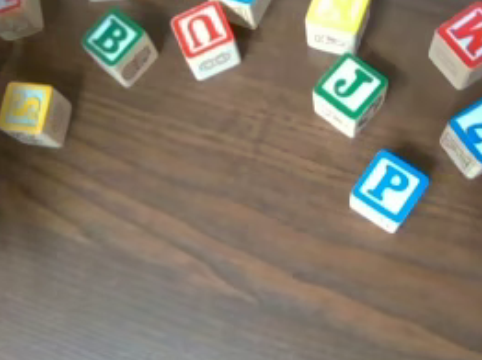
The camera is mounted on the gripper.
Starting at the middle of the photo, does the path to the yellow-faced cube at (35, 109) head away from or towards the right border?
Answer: away from
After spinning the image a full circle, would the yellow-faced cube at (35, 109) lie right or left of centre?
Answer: left
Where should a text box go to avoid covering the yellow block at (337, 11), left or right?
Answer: left
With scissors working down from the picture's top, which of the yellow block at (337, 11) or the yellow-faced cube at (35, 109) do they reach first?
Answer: the yellow block
